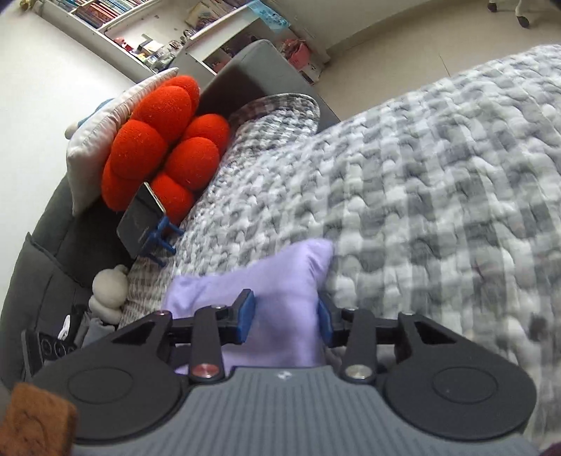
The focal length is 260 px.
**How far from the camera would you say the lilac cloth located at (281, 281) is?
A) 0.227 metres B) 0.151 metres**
B

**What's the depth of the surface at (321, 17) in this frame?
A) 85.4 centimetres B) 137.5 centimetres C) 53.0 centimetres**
B

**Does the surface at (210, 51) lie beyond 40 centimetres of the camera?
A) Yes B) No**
A

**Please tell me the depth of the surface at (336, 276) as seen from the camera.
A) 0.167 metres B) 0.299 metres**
A

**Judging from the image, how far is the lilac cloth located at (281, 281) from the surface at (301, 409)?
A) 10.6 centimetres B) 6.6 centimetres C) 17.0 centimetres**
A

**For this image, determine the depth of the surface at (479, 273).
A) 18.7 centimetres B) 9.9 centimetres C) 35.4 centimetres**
B

